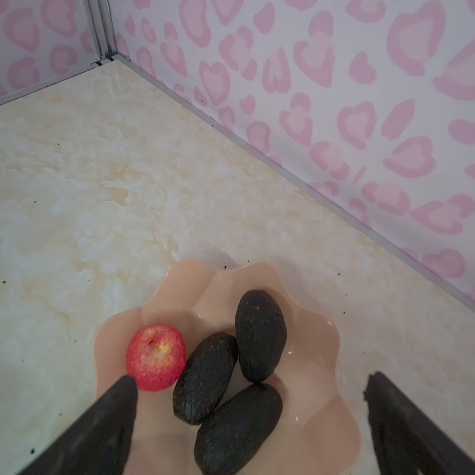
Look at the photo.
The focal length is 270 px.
[request] Sorting the image centre and the fruit bowl near 312,443 by x ascending, which comes first, the object or the centre?
[reply] the centre
[request] Suppose the fruit bowl near 312,443 gets bumped rightward in the photo. Does that move it toward the centre?
[reply] no
